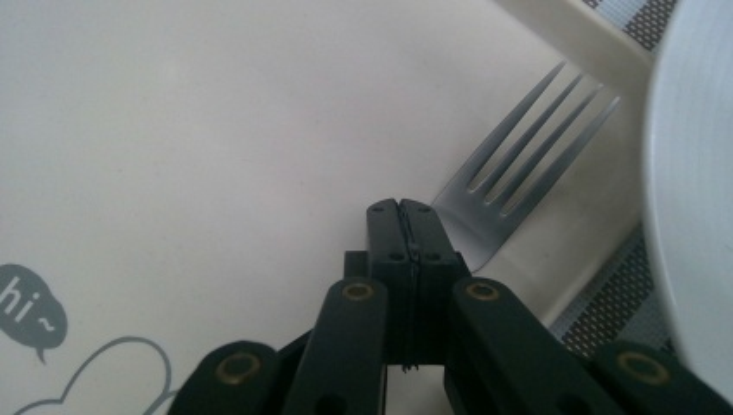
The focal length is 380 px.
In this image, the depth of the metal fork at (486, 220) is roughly 11 cm.
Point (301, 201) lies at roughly 12 cm from the camera.
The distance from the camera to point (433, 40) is 12 cm.
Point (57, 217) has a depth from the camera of 12 cm.
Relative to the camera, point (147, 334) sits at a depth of 11 cm.
